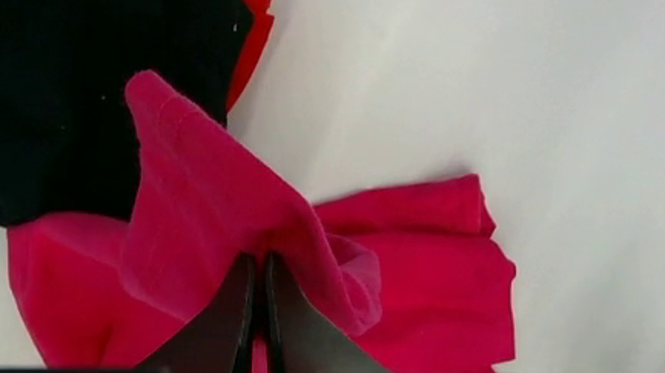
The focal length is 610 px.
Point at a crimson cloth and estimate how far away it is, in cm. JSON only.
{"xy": [200, 195], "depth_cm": 15.4}
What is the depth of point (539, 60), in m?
0.471
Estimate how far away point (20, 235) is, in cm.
38.5
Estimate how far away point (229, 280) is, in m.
0.125
